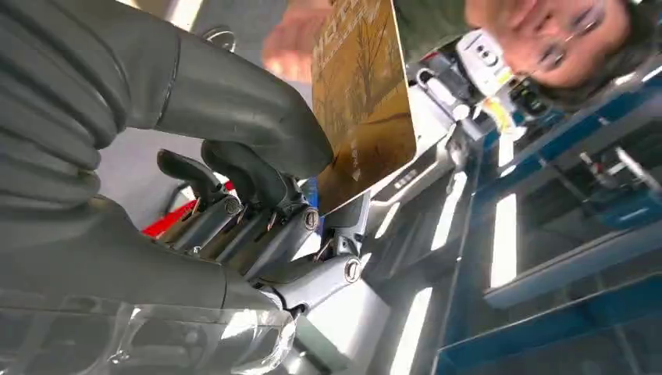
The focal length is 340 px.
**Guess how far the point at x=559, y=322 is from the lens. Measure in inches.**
around 74.1 in

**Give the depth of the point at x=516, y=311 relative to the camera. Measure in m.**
around 2.425 m

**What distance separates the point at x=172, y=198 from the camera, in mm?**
around 3500 mm

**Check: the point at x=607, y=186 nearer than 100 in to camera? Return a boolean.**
true

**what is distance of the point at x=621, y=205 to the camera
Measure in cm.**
around 181.9 cm

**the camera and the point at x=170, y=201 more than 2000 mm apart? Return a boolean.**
true

